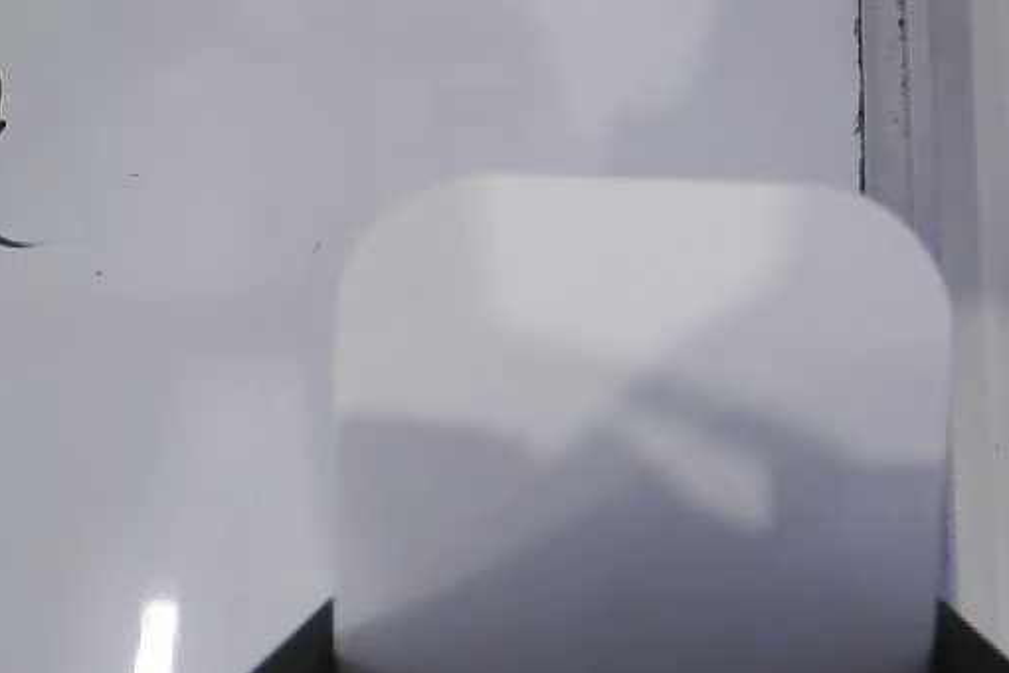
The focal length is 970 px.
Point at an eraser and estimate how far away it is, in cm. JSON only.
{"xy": [640, 456], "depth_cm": 9.6}
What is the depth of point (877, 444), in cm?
9.6
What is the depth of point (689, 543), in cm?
9.6
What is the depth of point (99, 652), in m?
0.263
